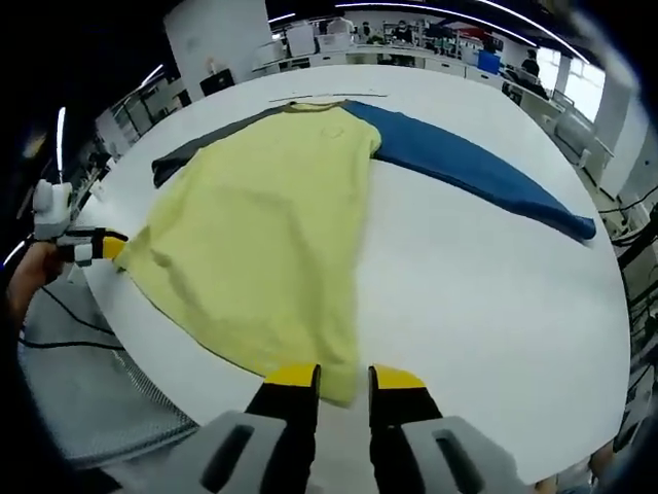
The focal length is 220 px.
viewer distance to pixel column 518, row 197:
17.5 cm
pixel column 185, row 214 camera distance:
20.8 cm
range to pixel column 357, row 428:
10.0 cm
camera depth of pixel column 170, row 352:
13.3 cm
